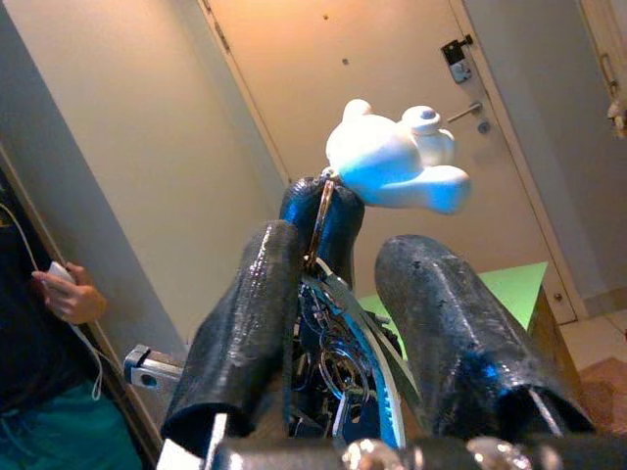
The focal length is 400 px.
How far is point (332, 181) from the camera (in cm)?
13.4
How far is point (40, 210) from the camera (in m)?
0.957
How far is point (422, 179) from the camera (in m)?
0.125
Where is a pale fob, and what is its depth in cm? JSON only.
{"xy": [393, 162], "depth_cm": 12.7}
